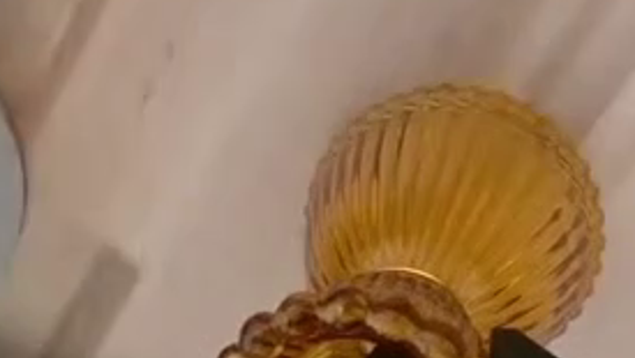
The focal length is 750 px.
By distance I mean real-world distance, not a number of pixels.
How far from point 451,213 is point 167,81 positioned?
0.326ft

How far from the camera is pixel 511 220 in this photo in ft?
0.382

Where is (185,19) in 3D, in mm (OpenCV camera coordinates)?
(-31, -38, 186)

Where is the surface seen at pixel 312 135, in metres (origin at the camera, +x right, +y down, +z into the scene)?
(-0.001, -0.010, 0.185)

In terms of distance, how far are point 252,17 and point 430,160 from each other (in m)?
0.078

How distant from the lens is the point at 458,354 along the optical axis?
0.287 ft

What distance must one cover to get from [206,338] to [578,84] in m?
0.116

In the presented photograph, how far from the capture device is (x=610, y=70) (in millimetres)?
166

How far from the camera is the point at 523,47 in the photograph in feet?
0.555

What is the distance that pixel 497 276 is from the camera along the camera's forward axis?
0.365ft

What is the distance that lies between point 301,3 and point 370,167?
6.9 centimetres

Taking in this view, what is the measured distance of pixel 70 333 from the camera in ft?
0.697

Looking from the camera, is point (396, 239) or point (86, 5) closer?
point (396, 239)

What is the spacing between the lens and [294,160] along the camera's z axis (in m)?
0.187

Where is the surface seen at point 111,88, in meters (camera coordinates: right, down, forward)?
(-0.050, -0.022, 0.194)

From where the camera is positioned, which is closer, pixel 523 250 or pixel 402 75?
pixel 523 250

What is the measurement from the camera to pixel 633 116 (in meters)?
0.166

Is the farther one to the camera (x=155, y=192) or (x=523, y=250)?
(x=155, y=192)

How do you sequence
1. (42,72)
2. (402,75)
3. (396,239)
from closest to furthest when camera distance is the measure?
(396,239) → (402,75) → (42,72)

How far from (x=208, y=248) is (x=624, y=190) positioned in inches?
4.13

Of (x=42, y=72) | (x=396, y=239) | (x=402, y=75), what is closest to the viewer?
(x=396, y=239)

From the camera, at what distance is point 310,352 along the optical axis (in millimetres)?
97
